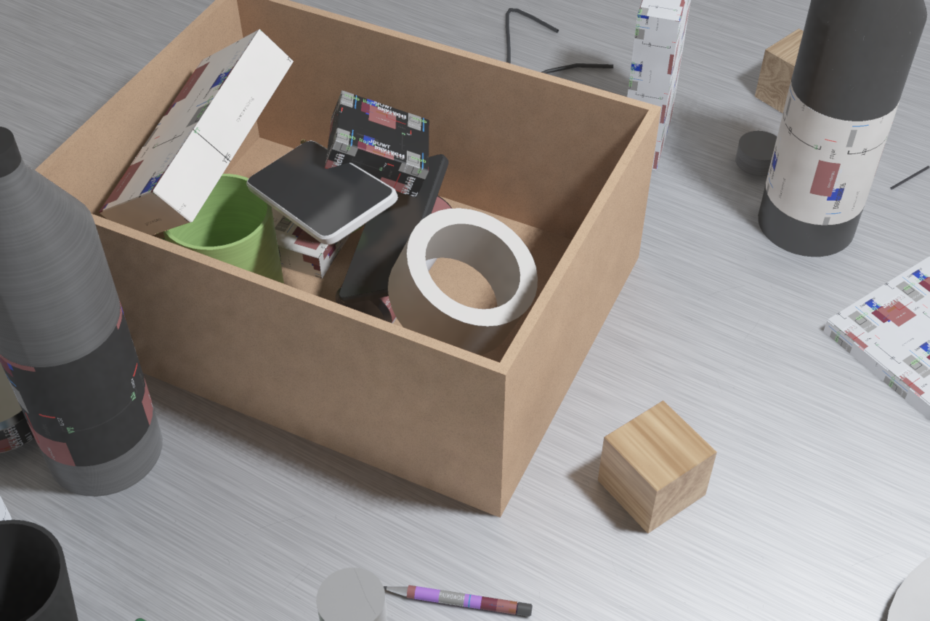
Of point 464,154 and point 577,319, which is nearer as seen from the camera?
point 577,319

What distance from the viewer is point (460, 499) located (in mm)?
910

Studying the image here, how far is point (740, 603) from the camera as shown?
0.856m

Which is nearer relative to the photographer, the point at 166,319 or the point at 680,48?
the point at 166,319

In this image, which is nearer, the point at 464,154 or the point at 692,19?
the point at 464,154

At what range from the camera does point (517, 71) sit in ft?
3.238

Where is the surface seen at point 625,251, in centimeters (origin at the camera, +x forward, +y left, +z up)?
(101.4, -13.4, 5.0)

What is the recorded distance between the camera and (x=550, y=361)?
0.886 m

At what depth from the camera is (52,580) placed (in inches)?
32.23

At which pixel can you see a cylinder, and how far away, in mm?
(755,152), 1147 mm

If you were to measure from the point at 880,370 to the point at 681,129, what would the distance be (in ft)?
1.109

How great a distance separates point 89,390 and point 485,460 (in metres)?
0.279

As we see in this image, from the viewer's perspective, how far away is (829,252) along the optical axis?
1.081 metres

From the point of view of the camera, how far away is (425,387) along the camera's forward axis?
2.713ft

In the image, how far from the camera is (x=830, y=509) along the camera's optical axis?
2.978 feet

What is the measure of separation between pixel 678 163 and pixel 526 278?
32.0 centimetres

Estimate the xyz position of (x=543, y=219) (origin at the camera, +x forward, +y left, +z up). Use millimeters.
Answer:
(1093, -71, 82)

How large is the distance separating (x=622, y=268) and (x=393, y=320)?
200 mm
